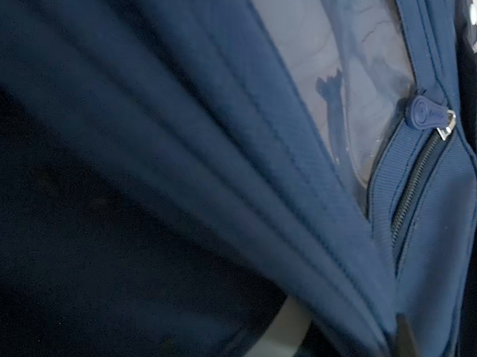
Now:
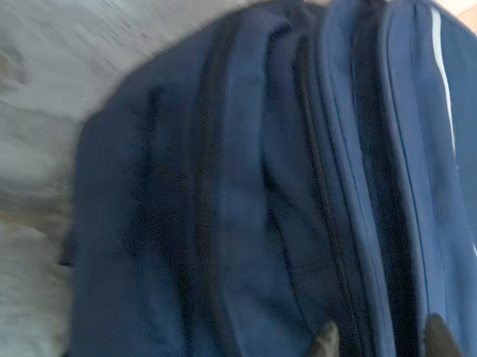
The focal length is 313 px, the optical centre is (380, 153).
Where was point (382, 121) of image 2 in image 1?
moved
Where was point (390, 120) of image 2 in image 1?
moved
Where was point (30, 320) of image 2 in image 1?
out of view
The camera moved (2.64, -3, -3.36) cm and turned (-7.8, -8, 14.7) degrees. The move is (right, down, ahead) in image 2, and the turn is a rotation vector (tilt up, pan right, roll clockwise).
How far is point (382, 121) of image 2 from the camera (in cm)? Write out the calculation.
Same point in image 1: it moved, so can't triangulate
Estimated depth ≈ 12.5 cm
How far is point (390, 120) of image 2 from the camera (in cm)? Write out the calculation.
Same point in image 1: it moved, so can't triangulate
Estimated depth ≈ 12.3 cm
